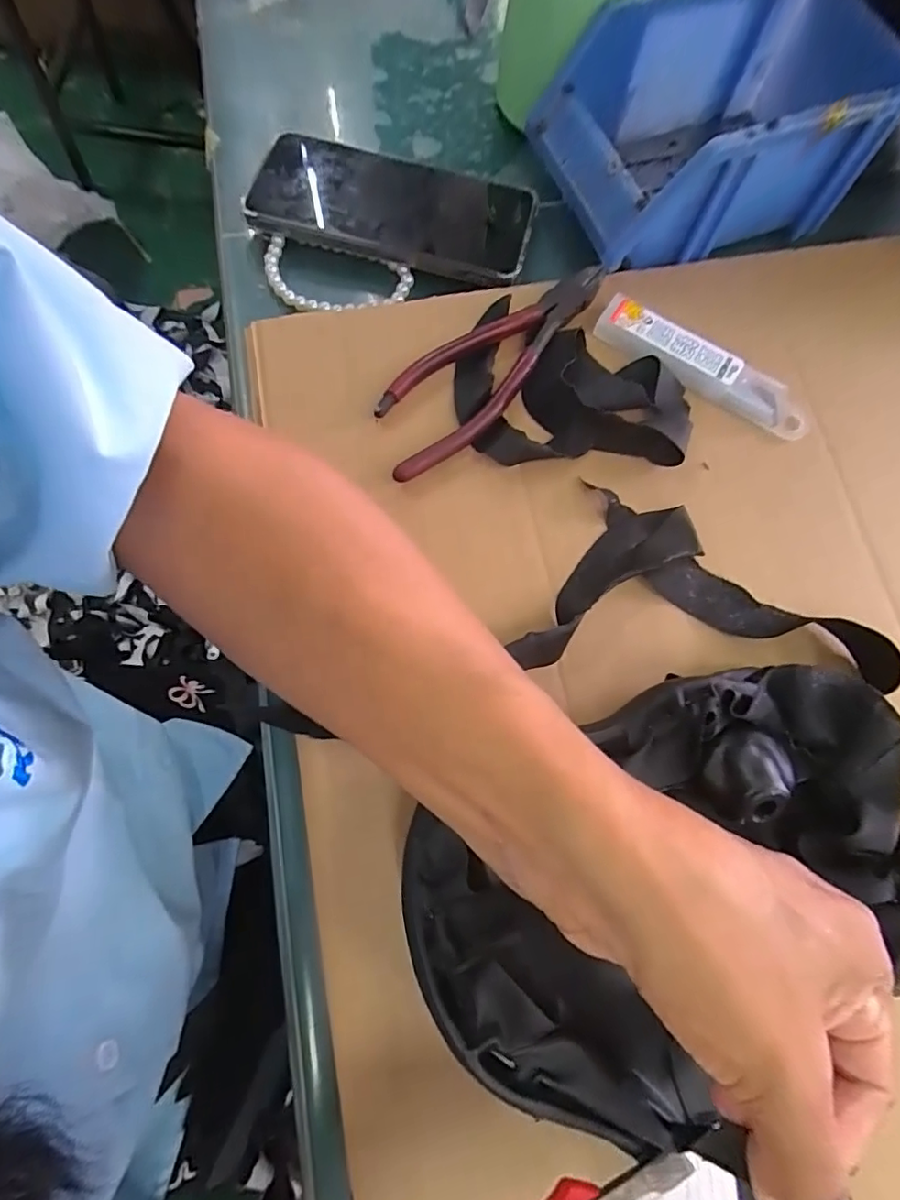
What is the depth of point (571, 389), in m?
0.274
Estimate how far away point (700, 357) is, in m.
0.289
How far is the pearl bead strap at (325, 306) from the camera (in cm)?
31.8
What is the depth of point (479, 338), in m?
0.283
